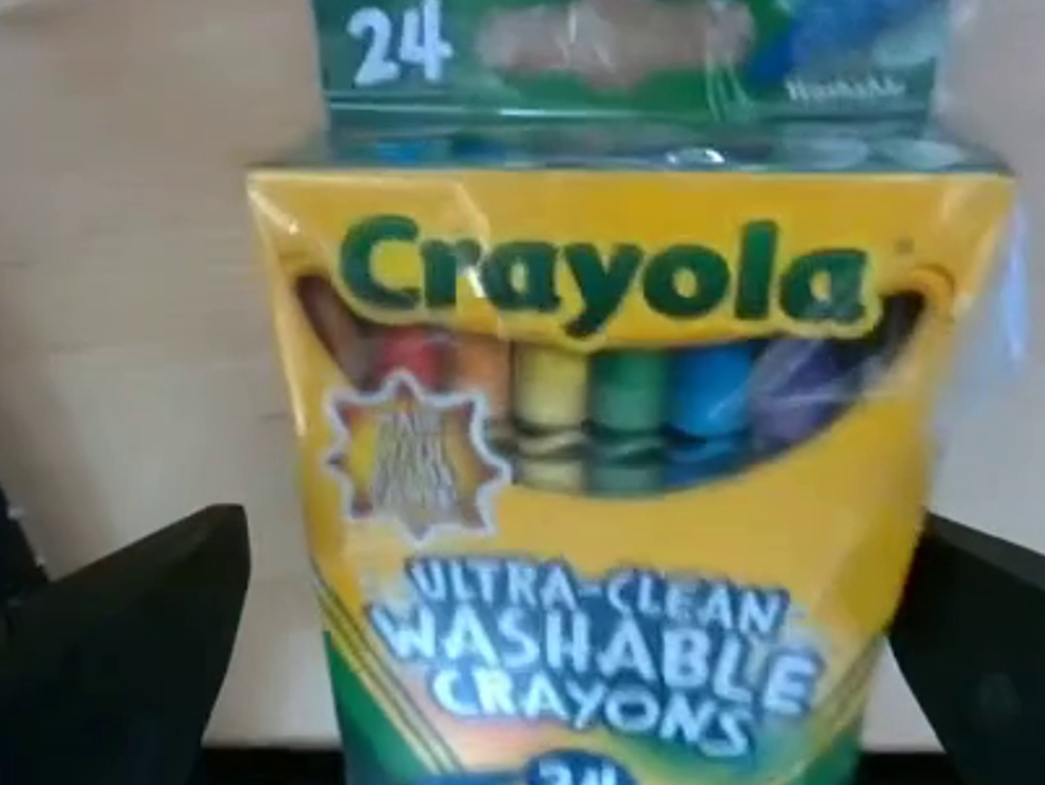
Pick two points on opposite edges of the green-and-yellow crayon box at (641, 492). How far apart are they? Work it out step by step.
Physical size ≈ 7.2 cm
Opposite edges: (303, 492), (926, 492)
Size in pixels = 926 - 303 = 623 px
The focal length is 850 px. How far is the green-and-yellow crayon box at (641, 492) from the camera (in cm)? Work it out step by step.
Depth = focal length × physical size / size in pixels = 850 × 7.2 / 623 = 9.8 cm
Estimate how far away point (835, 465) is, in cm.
9.1
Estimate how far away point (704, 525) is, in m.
0.097
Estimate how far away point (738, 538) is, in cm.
9.7
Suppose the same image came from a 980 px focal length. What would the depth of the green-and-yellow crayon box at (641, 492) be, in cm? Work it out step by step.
Depth = focal length × physical size / size in pixels = 980 × 7.2 / 623 = 11.3 cm
